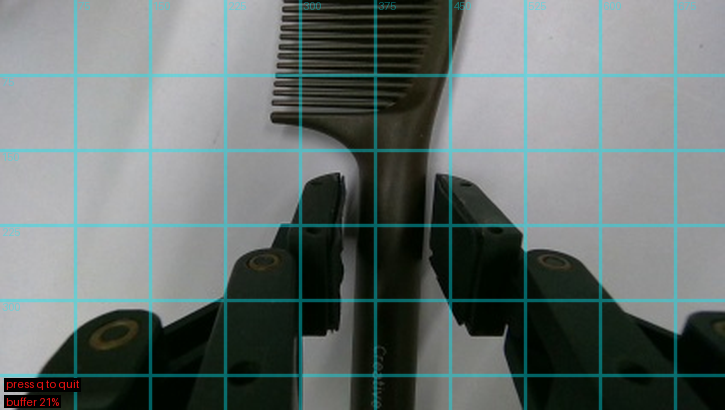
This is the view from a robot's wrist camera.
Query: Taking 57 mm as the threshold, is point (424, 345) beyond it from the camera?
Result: Yes
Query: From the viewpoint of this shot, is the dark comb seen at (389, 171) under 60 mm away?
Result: No
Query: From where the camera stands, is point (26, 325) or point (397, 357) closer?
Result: Of point (26, 325) and point (397, 357), the camera is closer to point (397, 357).
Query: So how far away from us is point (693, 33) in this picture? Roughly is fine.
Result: Along the camera's viewing axis, point (693, 33) is 107 mm out.
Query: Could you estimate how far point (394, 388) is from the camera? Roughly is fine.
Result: The image puts point (394, 388) at a depth of 92 mm.
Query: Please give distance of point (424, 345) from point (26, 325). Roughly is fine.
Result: Going straight from point (424, 345) to point (26, 325) covers 131 mm.
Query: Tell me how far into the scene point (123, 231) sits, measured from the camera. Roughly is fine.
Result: Point (123, 231) is at a depth of 118 mm.
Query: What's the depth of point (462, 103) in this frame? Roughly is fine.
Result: The estimated depth of point (462, 103) from the camera is 111 mm.
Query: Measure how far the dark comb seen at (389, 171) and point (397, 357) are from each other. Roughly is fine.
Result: The dark comb seen at (389, 171) and point (397, 357) are 47 mm apart.
